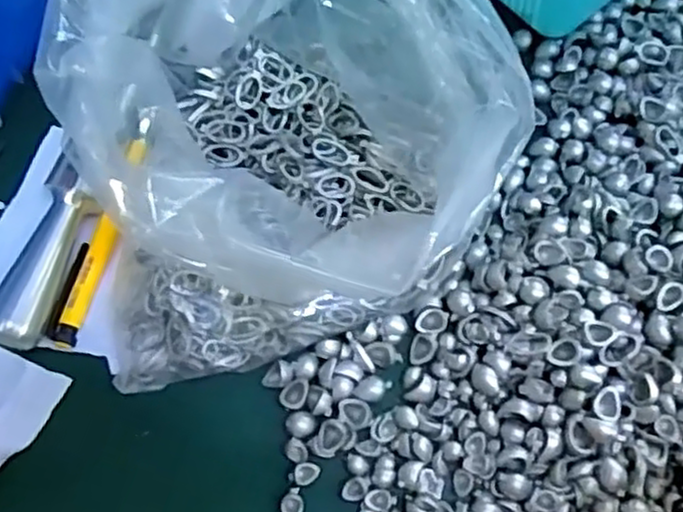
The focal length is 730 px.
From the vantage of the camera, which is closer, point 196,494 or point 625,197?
point 196,494

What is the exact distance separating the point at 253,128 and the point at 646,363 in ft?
0.557

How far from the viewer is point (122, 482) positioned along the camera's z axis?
0.839 feet

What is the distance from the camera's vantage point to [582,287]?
278 mm

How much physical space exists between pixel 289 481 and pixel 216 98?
0.147 m

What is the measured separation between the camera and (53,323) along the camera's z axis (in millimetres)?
272

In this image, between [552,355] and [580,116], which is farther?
[580,116]

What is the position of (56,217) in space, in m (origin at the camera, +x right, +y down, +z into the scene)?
(-0.108, -0.015, 0.279)

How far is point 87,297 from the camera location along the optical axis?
11.06 inches

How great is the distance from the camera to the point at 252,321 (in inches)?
10.66

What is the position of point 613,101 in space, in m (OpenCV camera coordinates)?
(0.118, -0.067, 0.316)

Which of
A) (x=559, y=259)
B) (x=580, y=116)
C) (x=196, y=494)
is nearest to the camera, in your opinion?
(x=196, y=494)

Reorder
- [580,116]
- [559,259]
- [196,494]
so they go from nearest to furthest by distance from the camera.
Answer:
[196,494] < [559,259] < [580,116]

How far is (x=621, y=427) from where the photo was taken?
26.0 cm

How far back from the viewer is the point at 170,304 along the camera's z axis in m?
0.271

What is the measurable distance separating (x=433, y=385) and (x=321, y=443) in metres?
0.046

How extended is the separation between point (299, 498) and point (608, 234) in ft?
0.517

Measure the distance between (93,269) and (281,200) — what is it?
0.079 meters

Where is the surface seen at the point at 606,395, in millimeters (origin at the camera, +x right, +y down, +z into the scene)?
(95, 50, 261)

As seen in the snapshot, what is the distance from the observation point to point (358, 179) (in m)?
0.281

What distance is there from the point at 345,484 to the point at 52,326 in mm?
122

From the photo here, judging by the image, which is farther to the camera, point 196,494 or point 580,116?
point 580,116

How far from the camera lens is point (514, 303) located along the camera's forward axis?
0.905 ft
